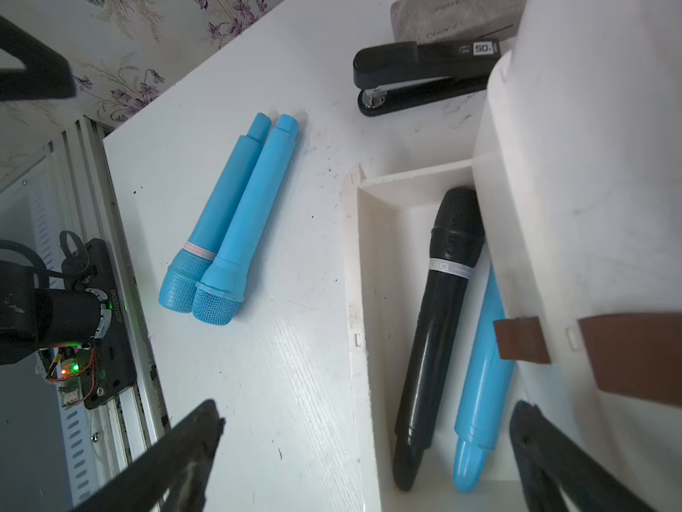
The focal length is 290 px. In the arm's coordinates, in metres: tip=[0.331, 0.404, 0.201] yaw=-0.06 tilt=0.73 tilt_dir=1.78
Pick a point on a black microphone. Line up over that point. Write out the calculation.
Black microphone: at (458, 235)
Spot straight below the gripper: (406, 360)
Error right in the picture ~ 0.048 m
Error up in the picture ~ 0.097 m
Picture right, in the arm's axes = (cos(yaw), sin(yaw)) = (cos(-0.06), sin(-0.06)) = (0.998, -0.060)
Picture up, in the arm's axes = (-sin(yaw), cos(yaw)) = (0.060, 0.998)
Move = error right * picture right + error up * picture up = 0.048 * (0.998, -0.060) + 0.097 * (0.060, 0.998) = (0.054, 0.094) m
Goal = tip + move = (0.331, 0.404) + (0.054, 0.094) = (0.385, 0.498) m
Length of the move = sqrt(0.054**2 + 0.094**2) = 0.108 m
Lined up already (within 0.02 m)? 0.108 >= 0.02, so no
